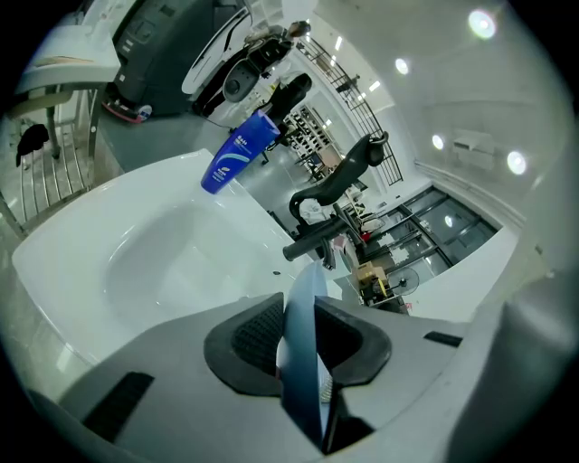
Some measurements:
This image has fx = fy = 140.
[request] Judging by depth only, is pixel (225, 229) nearer to the viewer than the plate @ (301, 348)?
A. Yes
B. No
[reply] B
[request] depth of pixel (196, 250)
A. 68 centimeters
B. 36 centimeters
C. 19 centimeters
[reply] C
[request] Give the depth of pixel (405, 193) relative to the camera.
A. 287 centimeters
B. 680 centimeters
C. 442 centimeters
[reply] C
[request] How far would I have to move to get from pixel (374, 279) to the plate @ (301, 348) in a straight line?
A. 188 centimeters
B. 654 centimeters
C. 350 centimeters
[reply] C
[request] Please give distance of pixel (349, 117) from pixel (232, 111).
A. 239 centimeters
B. 704 centimeters
C. 139 centimeters
D. 410 centimeters
[reply] D
[request] closer one? pixel (349, 117) / pixel (232, 111)
A. pixel (232, 111)
B. pixel (349, 117)
[reply] A
